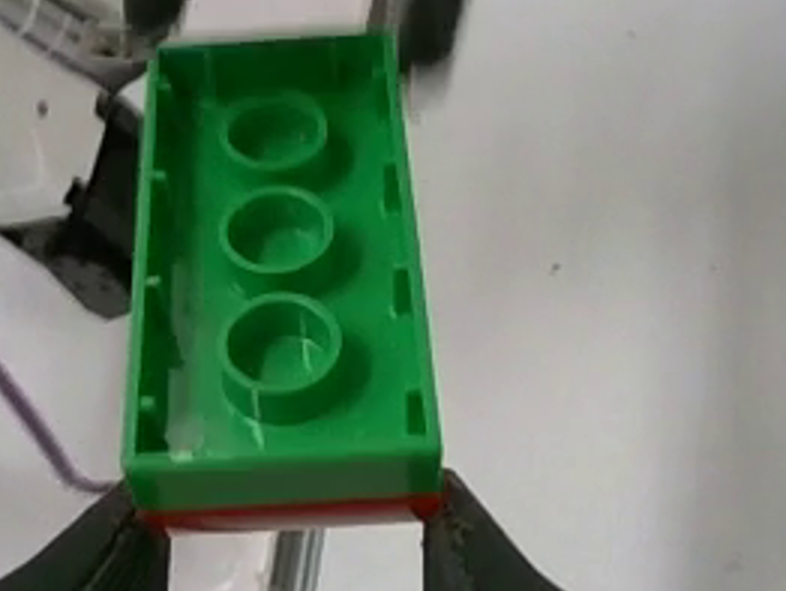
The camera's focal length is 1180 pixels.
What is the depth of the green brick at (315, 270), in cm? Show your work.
Real size ≈ 3.2 cm
Edges: (136, 282), (417, 264)
Size in the image = √((417 − 136)² + (282 − 264)²) = 282 px
Distance = focal length × real size / size in the image = 1180 × 3.2 / 282 = 13.4 cm
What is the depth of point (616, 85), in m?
0.52
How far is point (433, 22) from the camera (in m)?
0.13
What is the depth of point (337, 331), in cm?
12.5
